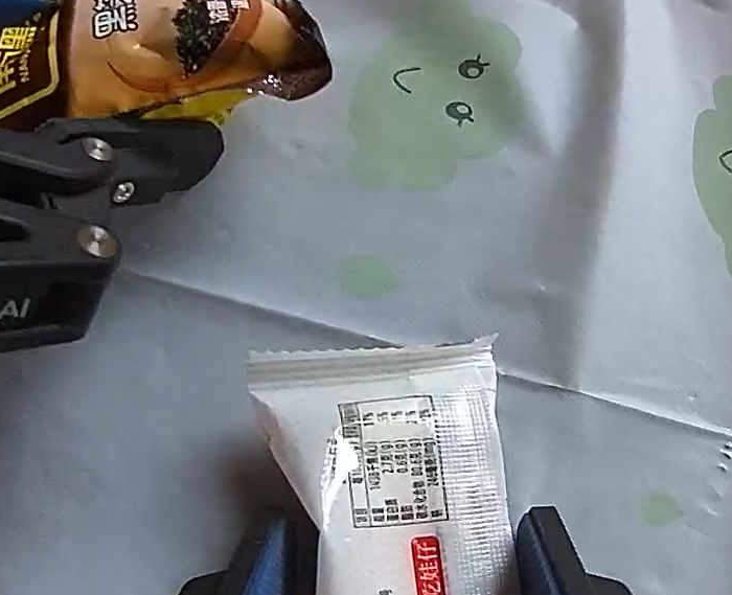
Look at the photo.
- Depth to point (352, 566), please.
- Looks like 10.6 centimeters.
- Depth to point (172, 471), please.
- Looks like 12.9 centimeters.
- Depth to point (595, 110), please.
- Looks like 15.9 centimeters.
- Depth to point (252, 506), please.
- Looks like 12.5 centimeters.
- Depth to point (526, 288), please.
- Looks like 14.0 centimeters.
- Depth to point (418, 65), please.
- Looks like 17.0 centimeters.
